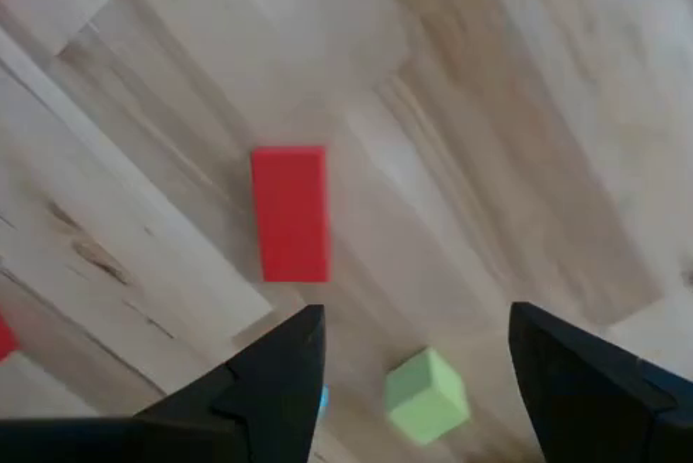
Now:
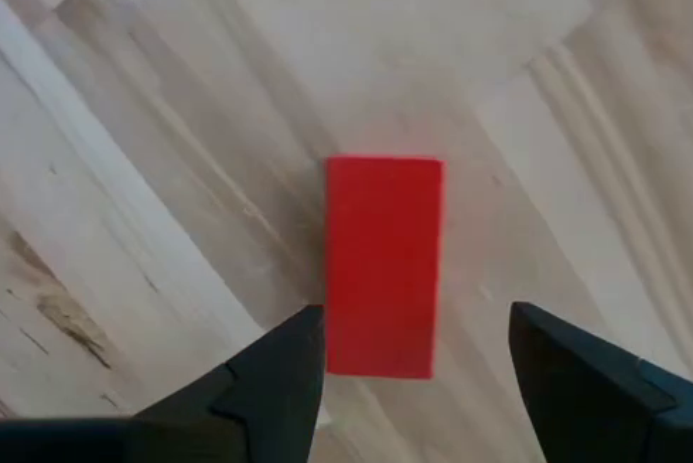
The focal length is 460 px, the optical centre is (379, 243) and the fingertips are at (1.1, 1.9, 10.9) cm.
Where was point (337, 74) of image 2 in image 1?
[253, 94]
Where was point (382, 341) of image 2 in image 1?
[293, 259]
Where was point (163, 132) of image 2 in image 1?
[142, 133]
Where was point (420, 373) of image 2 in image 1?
[321, 278]
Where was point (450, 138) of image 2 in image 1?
[330, 132]
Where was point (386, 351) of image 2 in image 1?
[297, 265]
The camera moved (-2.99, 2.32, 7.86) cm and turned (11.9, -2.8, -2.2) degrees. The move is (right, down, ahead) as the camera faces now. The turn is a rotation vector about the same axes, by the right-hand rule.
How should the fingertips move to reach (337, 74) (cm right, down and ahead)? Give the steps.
Same point in image 1: (253, 94)
Lens distortion: small
Without the rotation = (253, 94) rotated by (-11.9, 2.8, 2.2) degrees = (286, 191)
Shift in y = 191 − 74 = 117 px
Pixels from centre = 191 − 243 = -52 px
Depth = (focal length × move down − pixels from centre × move ahead) / shift = (460 × 2.32 − (-52) × 7.86) / 117 = (1067.2 − (-408.72)) / 117 = 1475.92 / 117 = 12.6 cm
Right of the camera = (x − centre x) × depth / focal length = (337 − 379) × 12.6 / 460 = -1.2 cm
Down from the camera = (y − centre y) × depth / focal length = (74 − 243) × 12.6 / 460 = -4.6 cm
From the fingertips = (right, down, depth) − fingertips = (-1.2, -4.6, 12.6) − (1.1, 1.9, 10.9) = (-2.3, -6.5, 1.7) cm
Would closing now pinch that exact spot? no
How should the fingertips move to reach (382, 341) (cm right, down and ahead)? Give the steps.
Same point in image 1: (293, 259)
Lens distortion: small
Without the rotation = (293, 259) rotated by (-11.9, 2.8, 2.2) degrees = (312, 353)
Shift in x = 312 − 382 = -70 px
Pixels from centre = 312 − 379 = -67 px
Depth = (focal length × move right − pixels from centre × move ahead) / shift = (460 × (-2.99) − (-67) × 7.86) / (-70) = (-1375.4 − (-526.62)) / (-70) = -848.78 / (-70) = 12.1 cm
Right of the camera = (x − centre x) × depth / focal length = (382 − 379) × 12.1 / 460 = 0.1 cm
Down from the camera = (y − centre y) × depth / focal length = (341 − 243) × 12.1 / 460 = 2.6 cm
From the fingertips = (right, down, depth) − fingertips = (0.1, 2.6, 12.1) − (1.1, 1.9, 10.9) = (-1.0, 0.7, 1.2) cm
Would closing now pinch that exact spot? maybe
